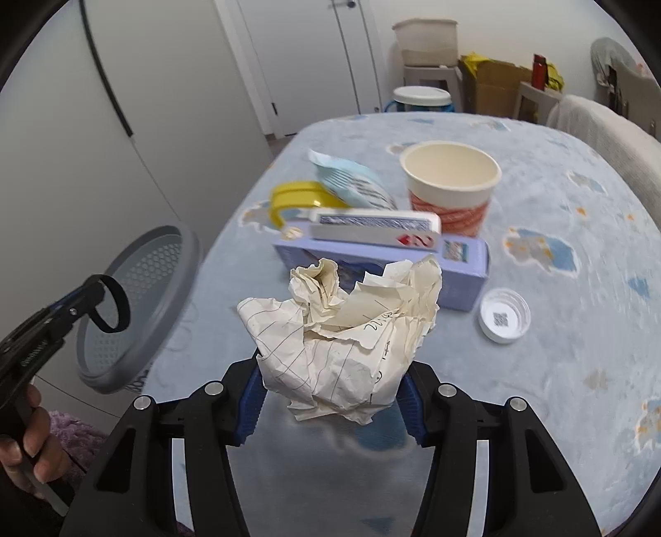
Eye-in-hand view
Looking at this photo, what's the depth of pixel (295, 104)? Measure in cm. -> about 152.7 cm
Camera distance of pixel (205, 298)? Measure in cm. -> about 22.7 cm
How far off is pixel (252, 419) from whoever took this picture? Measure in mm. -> about 77 mm
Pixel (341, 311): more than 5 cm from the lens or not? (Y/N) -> Y
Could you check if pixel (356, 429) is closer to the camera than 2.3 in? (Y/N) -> N
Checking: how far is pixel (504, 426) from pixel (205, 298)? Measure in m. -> about 0.248 m
